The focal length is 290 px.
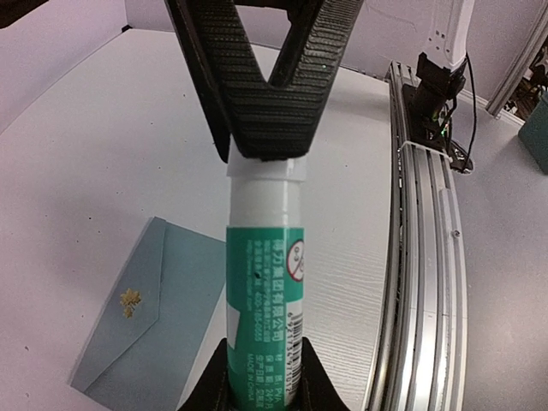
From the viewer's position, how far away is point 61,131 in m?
0.41

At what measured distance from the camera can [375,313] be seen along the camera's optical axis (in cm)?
29.6

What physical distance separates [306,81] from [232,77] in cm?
1.6

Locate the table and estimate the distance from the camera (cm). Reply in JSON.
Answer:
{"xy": [86, 154], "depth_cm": 38.6}

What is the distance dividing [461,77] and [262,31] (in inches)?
18.78

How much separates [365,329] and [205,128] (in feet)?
1.17

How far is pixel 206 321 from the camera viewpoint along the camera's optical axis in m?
0.27

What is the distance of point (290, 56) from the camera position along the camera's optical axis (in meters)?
0.06

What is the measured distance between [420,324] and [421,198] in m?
0.19

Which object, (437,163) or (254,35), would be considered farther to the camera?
(254,35)

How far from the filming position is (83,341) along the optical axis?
240 mm

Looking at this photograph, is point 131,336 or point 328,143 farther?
point 328,143

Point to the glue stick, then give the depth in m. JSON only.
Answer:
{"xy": [264, 282], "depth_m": 0.062}

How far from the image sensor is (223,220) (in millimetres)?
347

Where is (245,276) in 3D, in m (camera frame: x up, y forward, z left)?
(-0.017, 0.062, 0.005)

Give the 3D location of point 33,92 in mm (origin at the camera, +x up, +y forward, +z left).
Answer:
(237, 470, 513)

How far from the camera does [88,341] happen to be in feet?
0.79

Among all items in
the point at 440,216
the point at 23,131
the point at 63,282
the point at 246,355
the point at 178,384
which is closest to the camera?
the point at 246,355

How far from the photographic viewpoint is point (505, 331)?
0.27 meters
